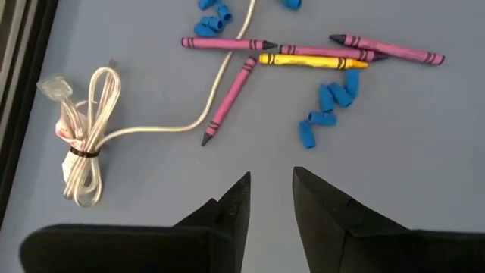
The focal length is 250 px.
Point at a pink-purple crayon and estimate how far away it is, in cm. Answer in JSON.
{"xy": [418, 55], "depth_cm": 19.9}
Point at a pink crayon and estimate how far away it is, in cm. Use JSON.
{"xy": [191, 42], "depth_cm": 22.5}
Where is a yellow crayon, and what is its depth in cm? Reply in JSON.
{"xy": [332, 63], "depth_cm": 20.7}
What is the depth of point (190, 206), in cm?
22.6
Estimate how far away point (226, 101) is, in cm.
22.0
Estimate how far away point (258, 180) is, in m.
0.219
